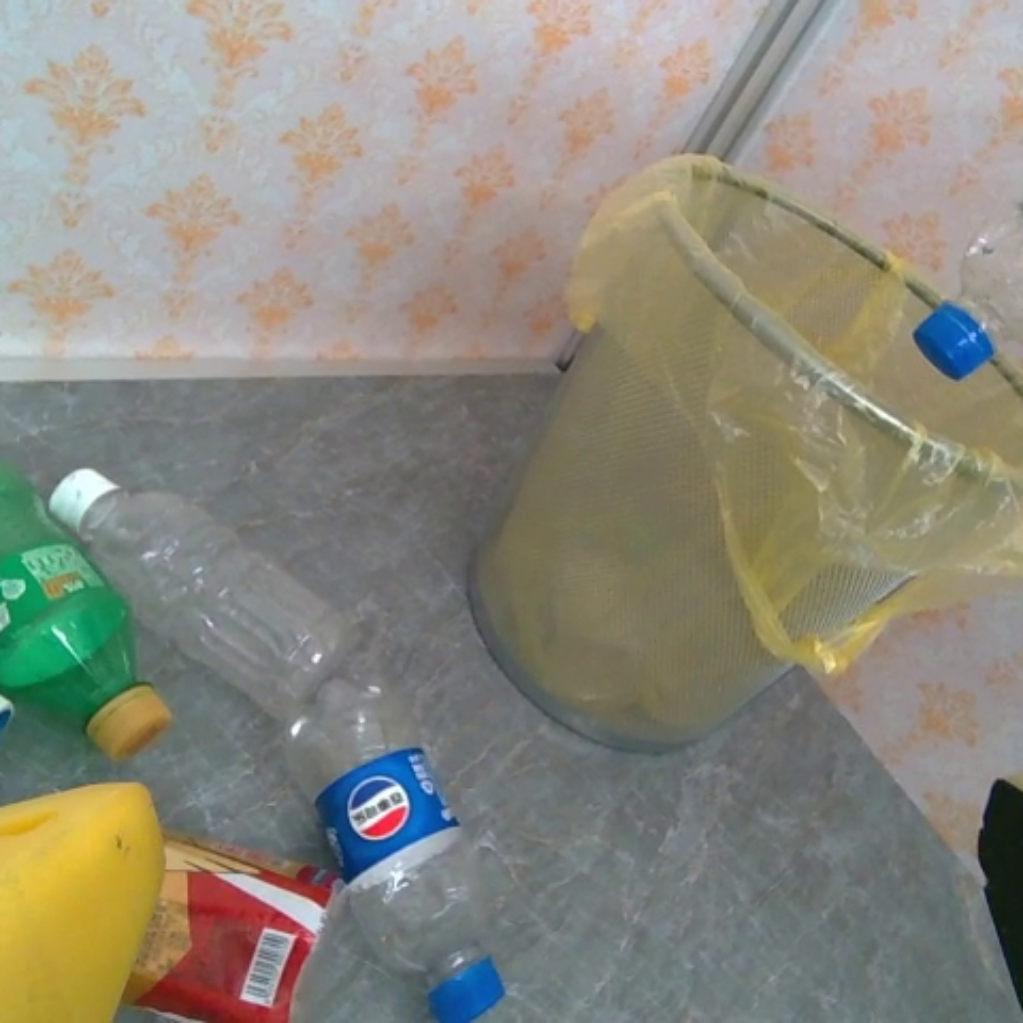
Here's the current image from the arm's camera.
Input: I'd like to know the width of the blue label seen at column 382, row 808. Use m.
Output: approximately 0.051 m
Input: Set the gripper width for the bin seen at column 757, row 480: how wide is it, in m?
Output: approximately 0.249 m
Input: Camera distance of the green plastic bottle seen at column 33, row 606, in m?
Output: approximately 0.352 m
